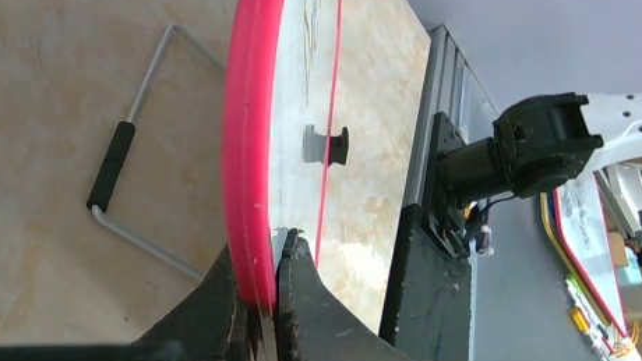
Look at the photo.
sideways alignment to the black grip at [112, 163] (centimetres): left 8
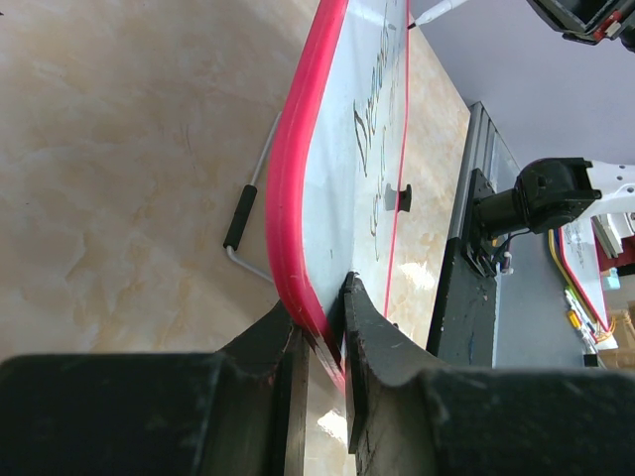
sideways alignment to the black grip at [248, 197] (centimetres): left 6
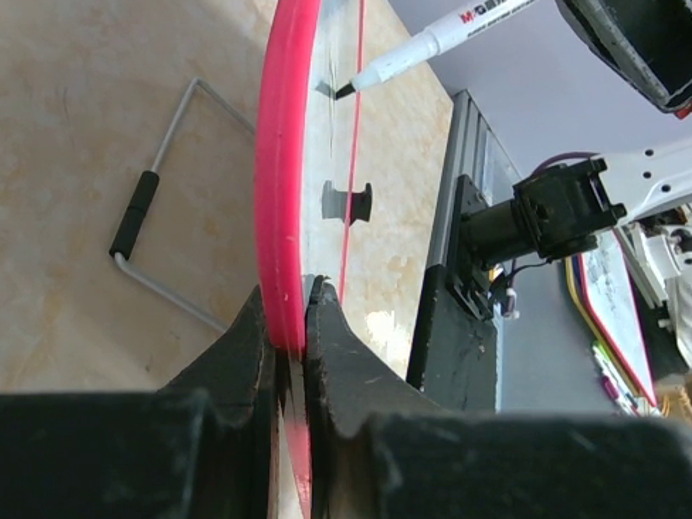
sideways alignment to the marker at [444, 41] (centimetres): right 5
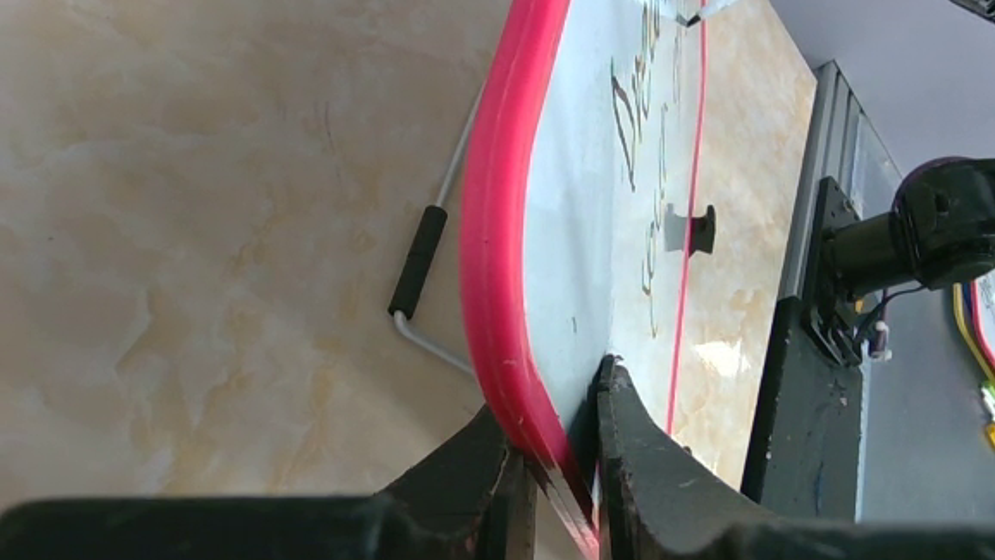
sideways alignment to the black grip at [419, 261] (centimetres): left 6
